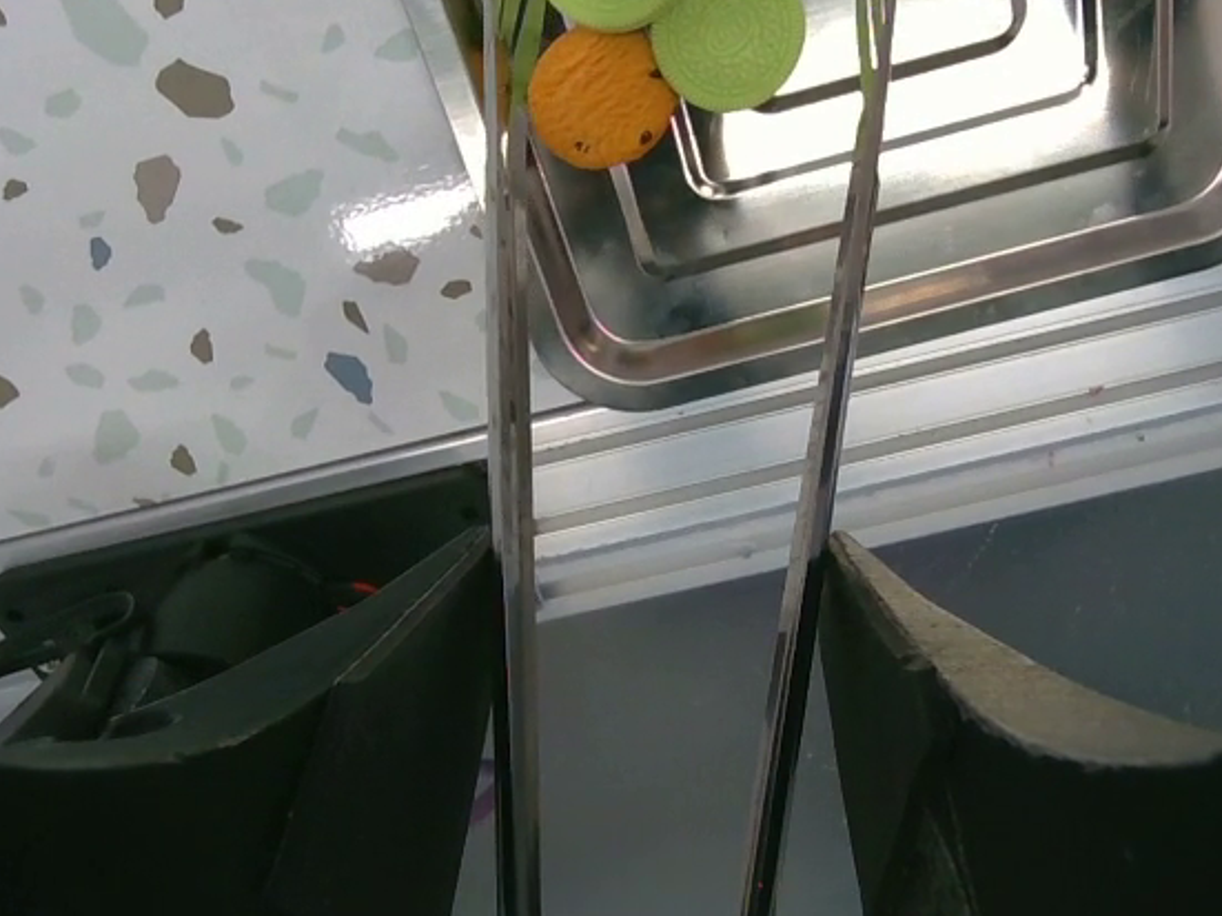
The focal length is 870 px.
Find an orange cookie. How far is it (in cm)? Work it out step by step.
Location: (599, 98)
Edge pixels: (564, 33), (631, 161)
Span in pixels = √((631 − 564)² + (161 − 33)²) = 144 px
True span ≈ 4.0 cm
Depth = focal length × true span / span in pixels = 870 × 4.0 / 144 = 24.2 cm
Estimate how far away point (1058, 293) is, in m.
0.29
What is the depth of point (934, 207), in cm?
28.4
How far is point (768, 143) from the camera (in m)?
0.27
